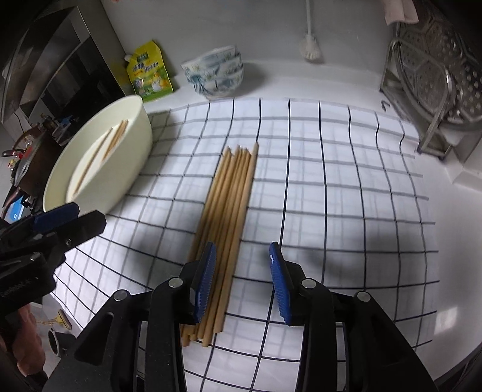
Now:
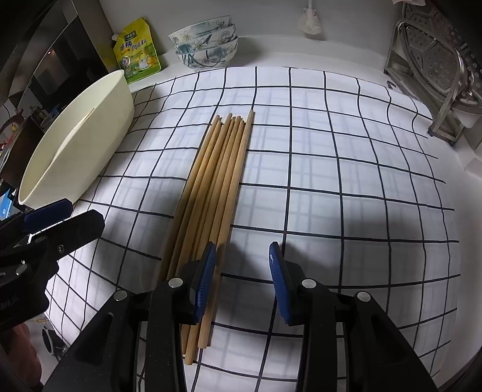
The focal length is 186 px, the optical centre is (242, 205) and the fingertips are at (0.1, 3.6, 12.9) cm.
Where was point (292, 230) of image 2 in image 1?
[286, 243]
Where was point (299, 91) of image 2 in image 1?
[297, 123]
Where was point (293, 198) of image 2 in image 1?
[288, 219]
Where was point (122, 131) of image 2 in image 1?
[144, 155]
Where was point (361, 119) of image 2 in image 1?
[351, 146]
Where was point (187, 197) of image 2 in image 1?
[205, 218]
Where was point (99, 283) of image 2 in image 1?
[129, 286]
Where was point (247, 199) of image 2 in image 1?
[252, 219]
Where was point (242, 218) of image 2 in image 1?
[248, 235]
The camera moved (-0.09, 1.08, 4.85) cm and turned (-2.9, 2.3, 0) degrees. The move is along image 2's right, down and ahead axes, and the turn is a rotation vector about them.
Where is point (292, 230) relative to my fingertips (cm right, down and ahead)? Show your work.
In image 1: (286, 243)
Lens distortion: small
Corrected for the turn = (286, 243) rotated by (2.9, -2.3, 0) degrees = (278, 233)
Disparity in x = 278 - 292 = -14 px
Pixels from centre = 278 - 242 = 36 px
Depth = (focal length * move right - pixels from centre * move ahead) / disparity = (186 * (-0.09) - 36 * 4.85) / (-14) = (-16.74 - 174.6) / (-14) = -191.34 / (-14) = 13.7 cm
Right of the camera = (x - centre x) * depth / focal length = (292 - 242) * 13.7 / 186 = 3.7 cm
Down from the camera = (y - centre y) * depth / focal length = (230 - 205) * 13.7 / 186 = 1.8 cm
Offset = (right, down, depth) - fingertips = (3.7, 1.8, 13.7) - (0.1, 3.6, 12.9) = (3.6, -1.8, 0.8) cm
Would the fingertips close on that exact spot? maybe
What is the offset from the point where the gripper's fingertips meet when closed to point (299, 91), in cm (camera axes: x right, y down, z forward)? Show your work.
In image 1: (297, 123)
Lens distortion: too large to triangulate
Estimated depth ~ 20.4 cm
Right of the camera ~ 7.6 cm
Down from the camera ~ -15.1 cm
Offset = (right, down, depth) - fingertips = (7.6, -15.1, 20.4) - (0.1, 3.6, 12.9) = (7.5, -18.7, 7.5) cm
Would the fingertips close on that exact spot? no
